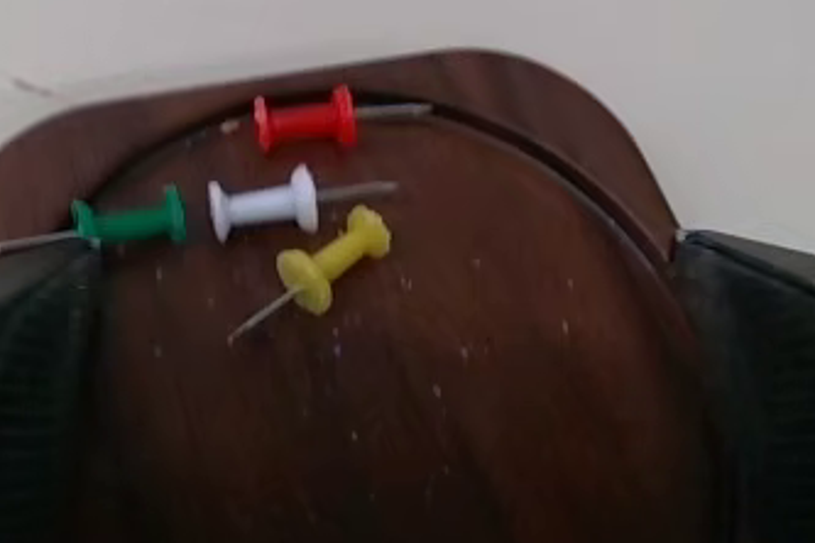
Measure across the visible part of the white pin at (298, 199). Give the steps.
Physical size ≈ 2.4 cm
Edges: (212, 209), (395, 189)
Size in pixels = sqrt((395 - 212)^2 + (209 - 189)^2) = 184 px
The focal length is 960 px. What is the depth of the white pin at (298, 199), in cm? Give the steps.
Distance = focal length * physical size / size in pixels = 960 * 2.4 / 184 = 12.5 cm
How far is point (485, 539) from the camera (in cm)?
10.3
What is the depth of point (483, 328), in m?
0.115
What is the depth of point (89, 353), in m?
0.105
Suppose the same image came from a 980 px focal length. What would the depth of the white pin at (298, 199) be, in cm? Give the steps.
Distance = focal length * physical size / size in pixels = 980 * 2.4 / 184 = 12.8 cm
